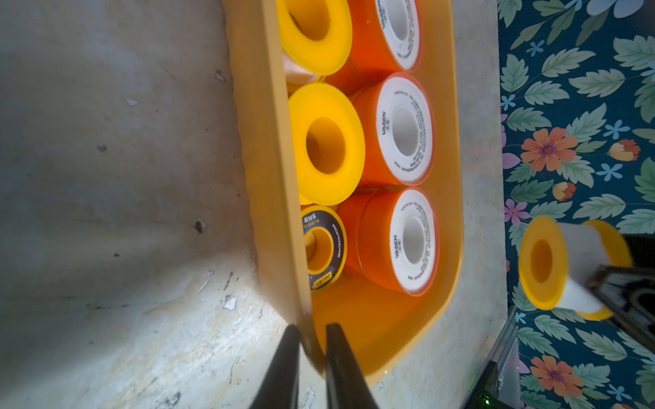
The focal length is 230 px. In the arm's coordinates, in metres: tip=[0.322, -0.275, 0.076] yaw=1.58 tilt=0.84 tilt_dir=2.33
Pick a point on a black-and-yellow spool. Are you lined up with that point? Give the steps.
Black-and-yellow spool: pixel (326, 244)
Where the gripper would land if lowered straight down: (254, 297)
Error right in the image: about 0.030 m
Error up in the image: about 0.031 m
Image right, in the arm's axes = (cos(yaw), sin(yaw)) = (cos(1.58), sin(1.58)) = (-0.009, 1.000)
Image up, in the arm's axes = (-sin(yaw), cos(yaw)) = (-1.000, -0.009)
Move = error right * image right + error up * image up = 0.030 * (-0.009, 1.000) + 0.031 * (-1.000, -0.009) = (-0.031, 0.030) m
Target = tip + move = (0.322, -0.275) + (-0.031, 0.030) = (0.291, -0.245) m
Length of the move = sqrt((-0.031)^2 + 0.030^2) = 0.043 m
Lined up (within 0.02 m)? 0.043 >= 0.02, so no
